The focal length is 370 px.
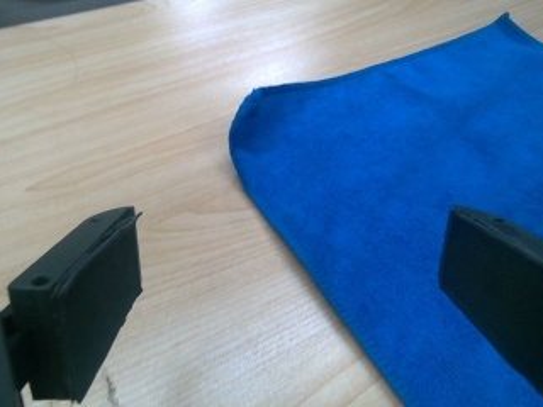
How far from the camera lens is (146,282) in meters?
0.17

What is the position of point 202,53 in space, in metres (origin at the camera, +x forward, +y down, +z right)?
(0.282, -0.116, -0.054)

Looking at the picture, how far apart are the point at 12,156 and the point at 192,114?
0.356ft

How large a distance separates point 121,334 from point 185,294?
0.03 metres

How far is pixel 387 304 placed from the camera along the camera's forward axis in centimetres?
17.0

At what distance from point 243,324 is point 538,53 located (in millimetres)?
331

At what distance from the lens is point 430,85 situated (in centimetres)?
27.8

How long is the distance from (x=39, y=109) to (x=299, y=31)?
0.694 feet

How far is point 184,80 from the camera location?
259 mm

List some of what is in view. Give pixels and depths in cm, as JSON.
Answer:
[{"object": "cloth", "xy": [440, 161], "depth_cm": 22.8}]

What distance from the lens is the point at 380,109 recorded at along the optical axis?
0.838 feet

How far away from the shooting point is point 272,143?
22.3 cm

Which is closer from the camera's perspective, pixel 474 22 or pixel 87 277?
pixel 87 277

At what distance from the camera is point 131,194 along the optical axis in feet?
0.64

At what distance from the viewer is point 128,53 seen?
10.82 inches

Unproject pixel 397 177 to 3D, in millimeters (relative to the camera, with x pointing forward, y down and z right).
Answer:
(218, -15, 73)

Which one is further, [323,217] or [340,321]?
[323,217]

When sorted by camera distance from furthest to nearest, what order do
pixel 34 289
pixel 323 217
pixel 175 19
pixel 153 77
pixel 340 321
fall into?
pixel 175 19
pixel 153 77
pixel 323 217
pixel 340 321
pixel 34 289
